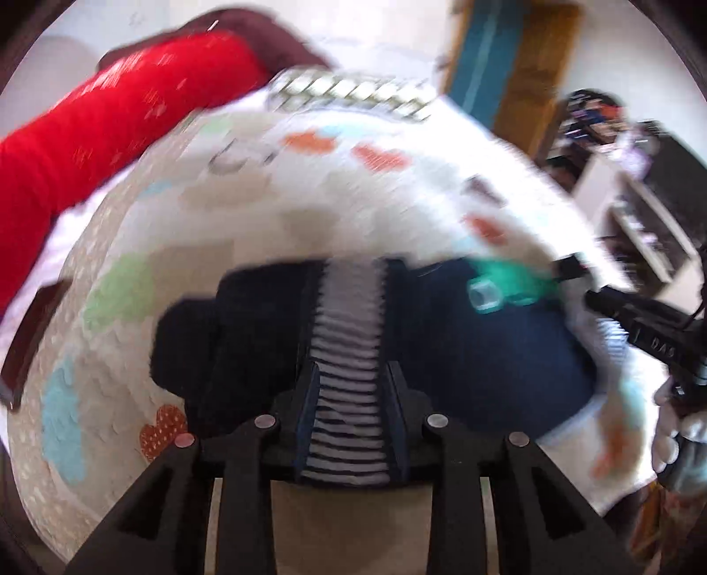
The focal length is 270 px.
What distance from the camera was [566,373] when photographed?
165mm

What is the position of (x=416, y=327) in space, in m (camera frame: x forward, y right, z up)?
(0.168, 0.042, -0.019)

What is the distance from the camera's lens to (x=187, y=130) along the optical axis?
1.296 ft

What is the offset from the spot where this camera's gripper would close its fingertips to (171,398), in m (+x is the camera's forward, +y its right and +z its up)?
(0.007, -0.115, -0.030)

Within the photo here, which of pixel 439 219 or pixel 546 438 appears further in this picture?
pixel 439 219

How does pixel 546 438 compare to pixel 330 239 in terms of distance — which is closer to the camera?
pixel 546 438

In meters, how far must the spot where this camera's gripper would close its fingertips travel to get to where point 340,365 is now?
0.008

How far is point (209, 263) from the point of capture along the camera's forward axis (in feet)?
0.682

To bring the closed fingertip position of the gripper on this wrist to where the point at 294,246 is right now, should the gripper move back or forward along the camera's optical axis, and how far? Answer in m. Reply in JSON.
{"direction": "forward", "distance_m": 0.099}

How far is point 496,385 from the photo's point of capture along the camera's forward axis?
155 mm

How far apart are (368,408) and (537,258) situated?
0.279 meters

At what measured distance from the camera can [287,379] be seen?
12.8 cm

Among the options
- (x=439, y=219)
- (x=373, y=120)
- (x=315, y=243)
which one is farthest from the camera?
(x=373, y=120)

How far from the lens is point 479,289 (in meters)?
0.201

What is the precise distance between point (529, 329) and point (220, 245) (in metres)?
0.274

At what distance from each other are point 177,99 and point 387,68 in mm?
1795

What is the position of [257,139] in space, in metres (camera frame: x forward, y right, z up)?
(0.378, -0.156, 0.265)

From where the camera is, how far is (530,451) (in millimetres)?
56

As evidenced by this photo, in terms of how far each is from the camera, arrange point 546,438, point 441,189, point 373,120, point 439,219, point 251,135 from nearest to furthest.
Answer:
point 546,438, point 439,219, point 441,189, point 251,135, point 373,120

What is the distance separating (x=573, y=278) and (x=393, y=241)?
19.3cm

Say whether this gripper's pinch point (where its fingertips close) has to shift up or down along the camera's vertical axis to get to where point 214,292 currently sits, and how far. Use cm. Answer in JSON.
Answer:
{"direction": "up", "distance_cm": 3.9}

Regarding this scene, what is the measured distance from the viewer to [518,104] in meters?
1.892

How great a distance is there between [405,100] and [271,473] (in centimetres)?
68.8

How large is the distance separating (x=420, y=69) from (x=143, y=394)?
2.311m

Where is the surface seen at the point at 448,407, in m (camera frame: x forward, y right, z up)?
(0.146, 0.058, -0.066)

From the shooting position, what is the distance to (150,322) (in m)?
0.167

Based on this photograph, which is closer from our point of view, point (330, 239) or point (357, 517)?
point (357, 517)
